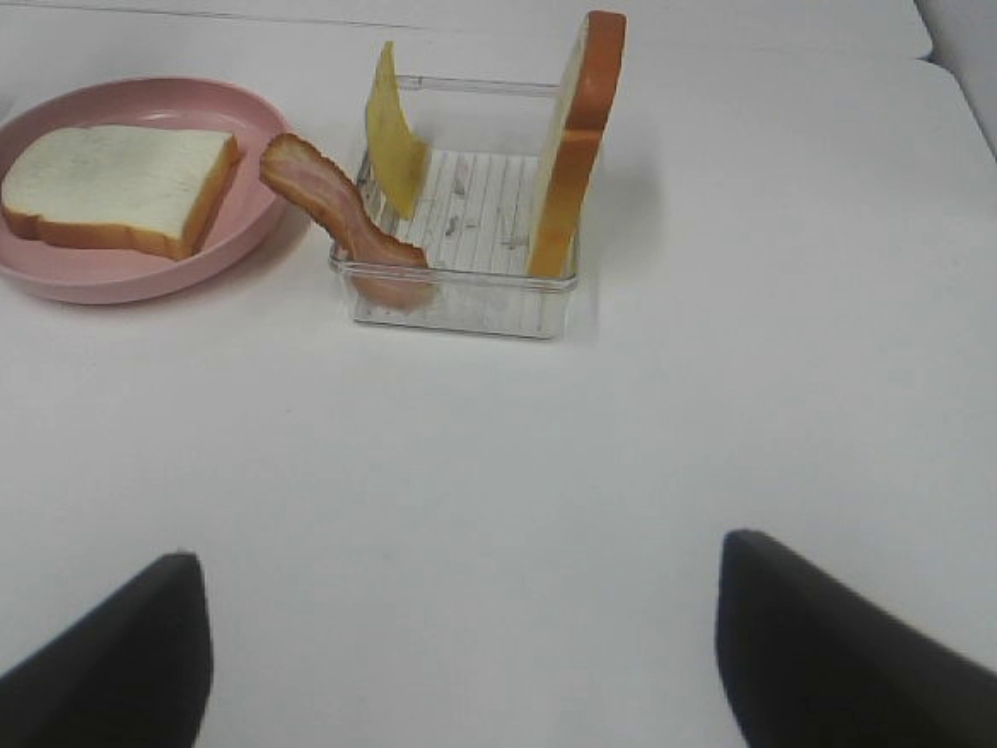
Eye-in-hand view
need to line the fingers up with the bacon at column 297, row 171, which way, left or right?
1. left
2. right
1.
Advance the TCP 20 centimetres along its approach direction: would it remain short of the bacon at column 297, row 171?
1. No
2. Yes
2.
